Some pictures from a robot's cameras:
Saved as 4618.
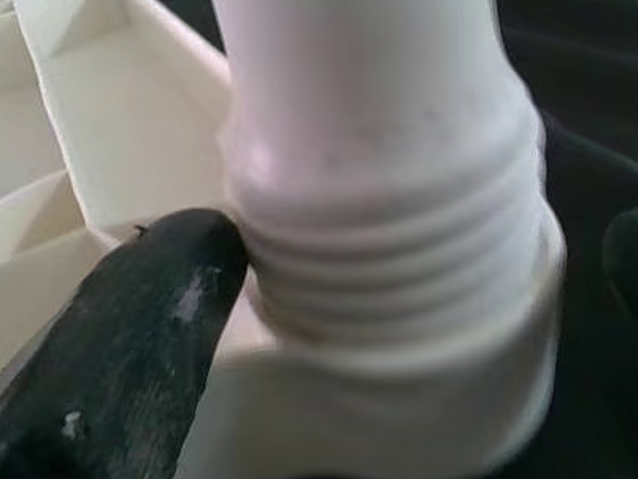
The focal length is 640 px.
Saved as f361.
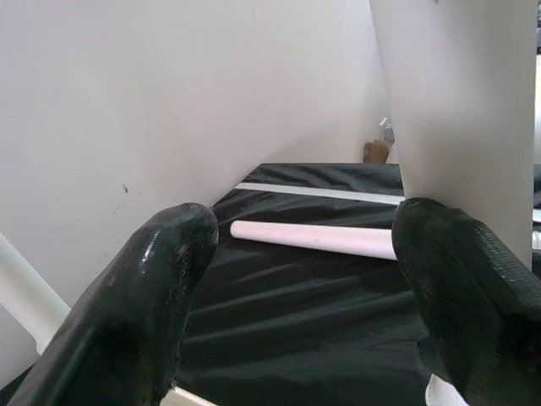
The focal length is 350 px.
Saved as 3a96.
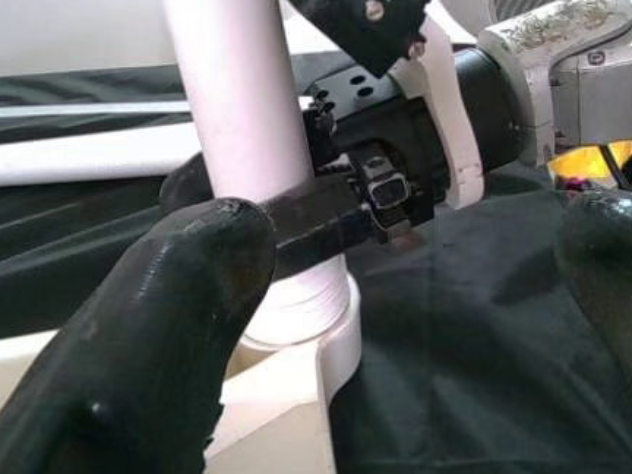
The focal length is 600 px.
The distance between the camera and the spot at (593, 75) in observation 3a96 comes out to 0.203 m.
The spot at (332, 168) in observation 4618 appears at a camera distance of 0.077 m.
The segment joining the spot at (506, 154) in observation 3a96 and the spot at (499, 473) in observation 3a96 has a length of 0.130 m.
